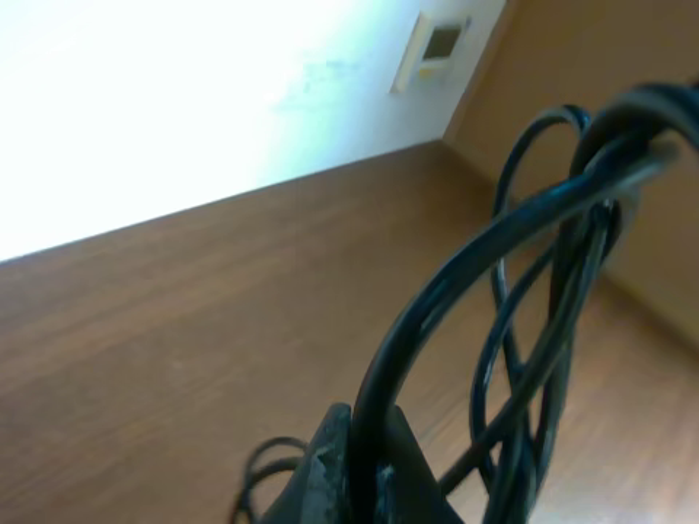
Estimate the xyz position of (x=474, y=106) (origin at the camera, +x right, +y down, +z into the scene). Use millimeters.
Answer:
(250, -311, 935)

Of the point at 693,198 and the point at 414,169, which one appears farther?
the point at 414,169

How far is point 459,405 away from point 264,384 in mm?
224

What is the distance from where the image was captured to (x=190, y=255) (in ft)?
1.915

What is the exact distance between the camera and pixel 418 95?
822 mm

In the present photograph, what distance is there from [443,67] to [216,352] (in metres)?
0.600

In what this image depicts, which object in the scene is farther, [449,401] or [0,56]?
[449,401]

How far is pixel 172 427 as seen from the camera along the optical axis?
1.442 ft

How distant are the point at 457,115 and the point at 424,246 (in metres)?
0.375

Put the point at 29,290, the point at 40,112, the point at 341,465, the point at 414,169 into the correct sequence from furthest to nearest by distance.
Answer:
the point at 414,169 → the point at 29,290 → the point at 40,112 → the point at 341,465

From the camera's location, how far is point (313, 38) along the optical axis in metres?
0.581

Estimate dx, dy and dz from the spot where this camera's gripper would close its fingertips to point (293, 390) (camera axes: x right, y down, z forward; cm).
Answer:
(-6.2, 10.1, 40.3)

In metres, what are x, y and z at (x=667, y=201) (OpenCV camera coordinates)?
(0.520, -0.099, 0.741)

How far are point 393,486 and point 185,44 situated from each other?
0.510 m

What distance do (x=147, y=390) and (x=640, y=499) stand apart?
21.61 inches

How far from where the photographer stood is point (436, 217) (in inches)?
31.11

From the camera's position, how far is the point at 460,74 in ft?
2.853

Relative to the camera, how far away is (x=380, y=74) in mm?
716

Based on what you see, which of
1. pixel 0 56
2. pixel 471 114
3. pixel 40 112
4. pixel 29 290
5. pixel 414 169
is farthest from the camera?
pixel 471 114

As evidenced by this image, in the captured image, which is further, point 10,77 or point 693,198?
point 693,198

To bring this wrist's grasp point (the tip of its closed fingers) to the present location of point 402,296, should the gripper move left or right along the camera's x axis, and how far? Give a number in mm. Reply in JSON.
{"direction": "right", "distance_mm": 69}

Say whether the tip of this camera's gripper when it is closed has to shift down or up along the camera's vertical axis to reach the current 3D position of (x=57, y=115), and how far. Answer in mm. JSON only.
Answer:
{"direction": "up", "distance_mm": 167}

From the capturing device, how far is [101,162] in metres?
0.504

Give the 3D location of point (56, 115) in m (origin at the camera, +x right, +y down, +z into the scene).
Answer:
(-0.266, -0.133, 0.441)

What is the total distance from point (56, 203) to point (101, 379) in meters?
0.192

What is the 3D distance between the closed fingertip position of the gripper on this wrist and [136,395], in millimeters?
419

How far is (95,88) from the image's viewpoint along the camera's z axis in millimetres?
448
